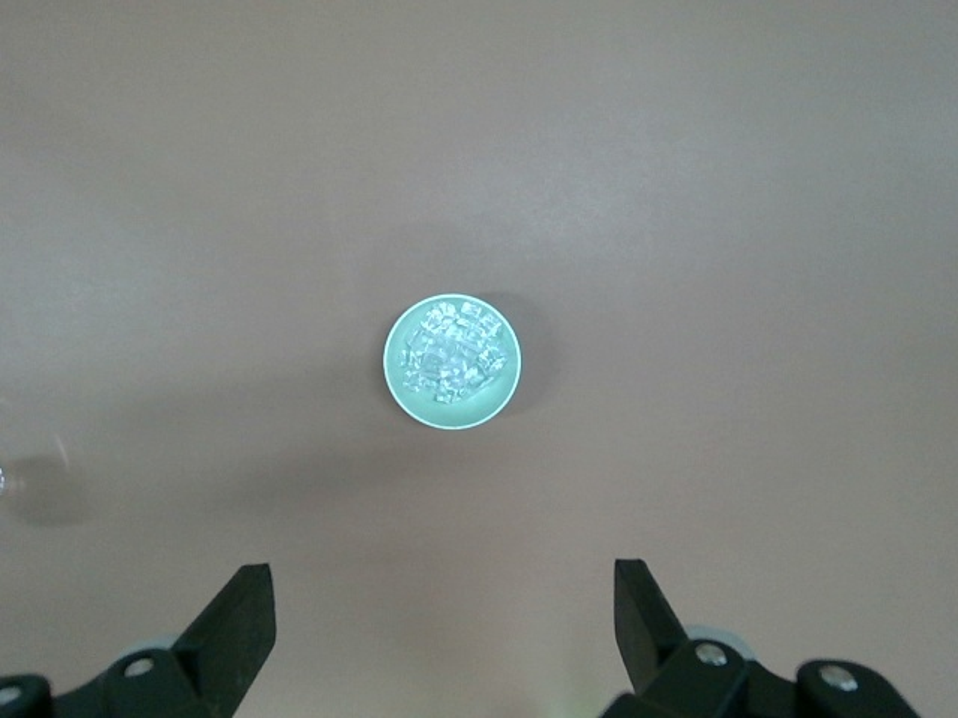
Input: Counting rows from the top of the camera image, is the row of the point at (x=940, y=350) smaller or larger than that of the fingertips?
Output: The row number is smaller for the point at (x=940, y=350).
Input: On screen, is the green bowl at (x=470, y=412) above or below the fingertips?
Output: The green bowl at (x=470, y=412) appears above the fingertips in the photo.
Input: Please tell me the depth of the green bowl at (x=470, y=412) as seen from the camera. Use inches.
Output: The camera is 23 in from the green bowl at (x=470, y=412).
